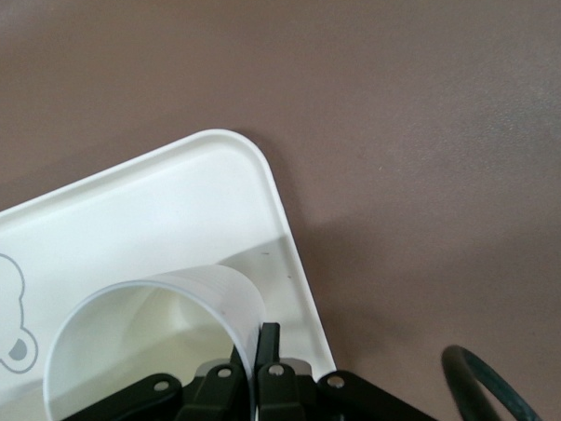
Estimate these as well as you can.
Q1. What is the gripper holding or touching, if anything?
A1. A white cup

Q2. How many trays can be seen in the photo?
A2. One

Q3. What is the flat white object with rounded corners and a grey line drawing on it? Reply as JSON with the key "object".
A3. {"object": "tray"}

Q4. What's the camera depth reading for the tray seen at (167, 200)? Give it in inches.
A4. about 8.7 inches

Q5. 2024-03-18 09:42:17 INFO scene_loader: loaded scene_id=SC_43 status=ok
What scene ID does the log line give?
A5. SC_43

